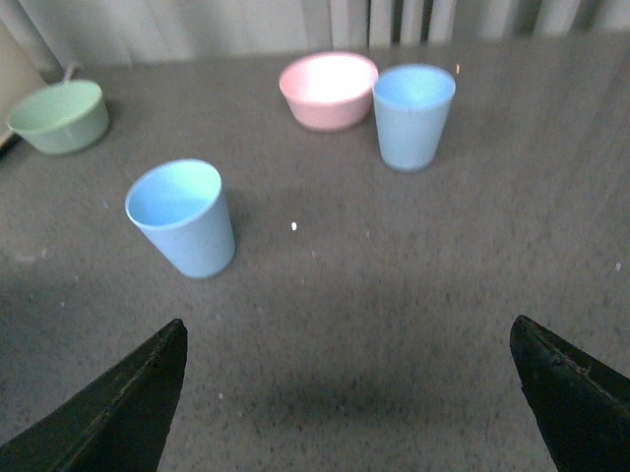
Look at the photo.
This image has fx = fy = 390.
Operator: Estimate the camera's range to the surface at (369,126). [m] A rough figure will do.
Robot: ~0.47 metres
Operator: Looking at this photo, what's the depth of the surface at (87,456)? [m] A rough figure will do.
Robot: ~0.06 metres
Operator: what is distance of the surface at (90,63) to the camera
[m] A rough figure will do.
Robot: ~0.69 metres
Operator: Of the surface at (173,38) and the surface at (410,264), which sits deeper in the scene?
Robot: The surface at (173,38)
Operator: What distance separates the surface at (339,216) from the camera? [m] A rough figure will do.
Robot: ~0.38 metres
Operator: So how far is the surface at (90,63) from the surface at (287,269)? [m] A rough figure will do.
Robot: ~0.62 metres
